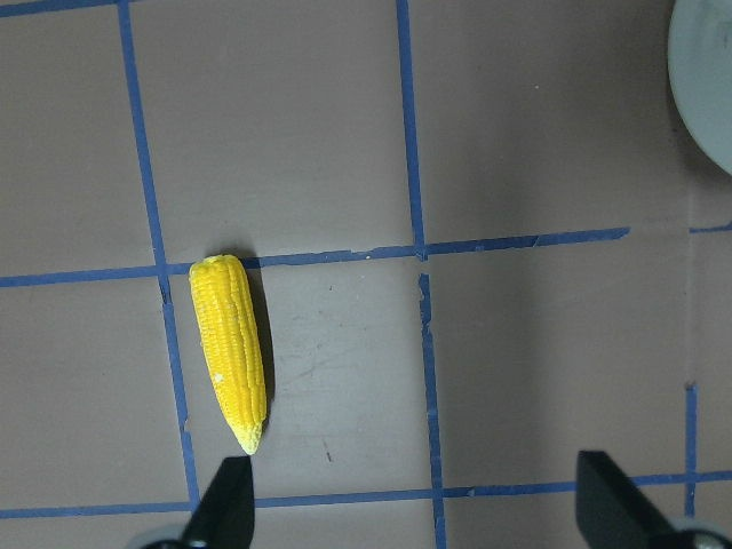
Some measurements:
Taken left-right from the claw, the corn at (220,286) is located 6 in to the left.
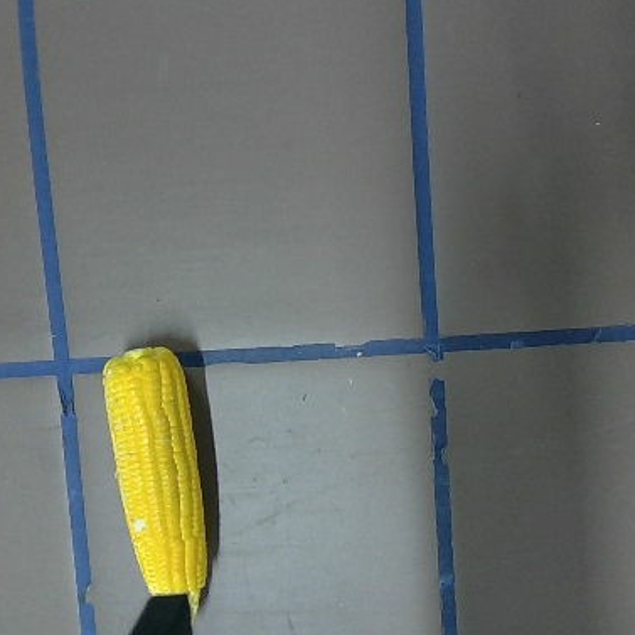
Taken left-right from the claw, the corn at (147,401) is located 6 in to the left.
